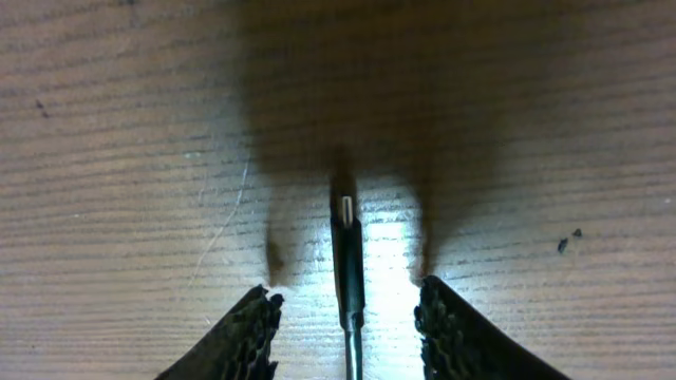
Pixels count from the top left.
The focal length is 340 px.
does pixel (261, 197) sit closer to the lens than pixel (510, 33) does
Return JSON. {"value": false}
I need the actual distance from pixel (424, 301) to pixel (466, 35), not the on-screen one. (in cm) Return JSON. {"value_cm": 6.1}
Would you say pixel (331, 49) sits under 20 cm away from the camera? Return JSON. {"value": true}
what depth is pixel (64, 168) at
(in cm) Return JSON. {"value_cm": 9.2}
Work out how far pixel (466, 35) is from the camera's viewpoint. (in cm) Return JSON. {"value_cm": 7.0}
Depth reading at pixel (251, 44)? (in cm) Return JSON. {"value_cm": 7.4}
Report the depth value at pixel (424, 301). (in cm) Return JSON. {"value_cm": 8.5}
